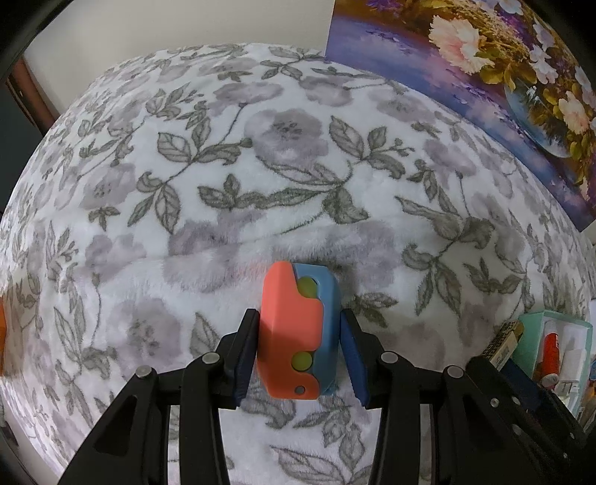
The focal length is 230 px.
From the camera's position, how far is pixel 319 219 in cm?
14.5

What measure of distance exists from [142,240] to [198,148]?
8.5 centimetres

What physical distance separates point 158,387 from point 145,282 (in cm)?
8.5

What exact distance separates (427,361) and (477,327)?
0.178 feet

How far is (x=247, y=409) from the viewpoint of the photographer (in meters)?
0.11

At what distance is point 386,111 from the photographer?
0.602 ft

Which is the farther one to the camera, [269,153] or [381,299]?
[269,153]

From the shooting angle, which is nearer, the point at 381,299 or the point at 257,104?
the point at 381,299

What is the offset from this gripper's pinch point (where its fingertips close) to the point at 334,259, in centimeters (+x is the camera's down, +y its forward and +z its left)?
(-3.3, 0.5, -2.3)

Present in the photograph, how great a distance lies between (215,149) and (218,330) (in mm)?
134

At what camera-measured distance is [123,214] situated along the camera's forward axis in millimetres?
139

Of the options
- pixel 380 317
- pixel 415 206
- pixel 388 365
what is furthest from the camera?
pixel 415 206

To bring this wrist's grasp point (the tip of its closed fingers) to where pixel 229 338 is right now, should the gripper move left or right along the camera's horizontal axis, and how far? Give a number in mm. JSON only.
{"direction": "left", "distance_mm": 30}

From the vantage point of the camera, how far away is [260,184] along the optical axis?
0.494ft

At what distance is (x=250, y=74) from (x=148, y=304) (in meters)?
0.25

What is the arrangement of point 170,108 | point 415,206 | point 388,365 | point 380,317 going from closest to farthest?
1. point 388,365
2. point 380,317
3. point 415,206
4. point 170,108

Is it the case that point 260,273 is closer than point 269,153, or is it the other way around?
point 260,273

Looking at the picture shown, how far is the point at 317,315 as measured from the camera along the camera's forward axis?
109mm

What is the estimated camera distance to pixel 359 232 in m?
0.13

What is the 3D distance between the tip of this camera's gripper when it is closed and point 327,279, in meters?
0.03

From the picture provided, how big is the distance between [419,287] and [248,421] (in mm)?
138

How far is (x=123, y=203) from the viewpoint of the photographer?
142 mm

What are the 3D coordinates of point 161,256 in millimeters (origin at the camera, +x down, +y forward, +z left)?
(0, 132, 89)

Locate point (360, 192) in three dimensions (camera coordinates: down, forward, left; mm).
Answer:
(-45, 153, -44)

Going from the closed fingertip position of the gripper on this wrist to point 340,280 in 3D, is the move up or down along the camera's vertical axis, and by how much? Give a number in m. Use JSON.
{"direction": "up", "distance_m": 0.020}

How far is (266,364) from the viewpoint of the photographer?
10.0cm

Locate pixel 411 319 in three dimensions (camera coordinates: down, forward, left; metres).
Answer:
(0.041, 0.130, -0.074)
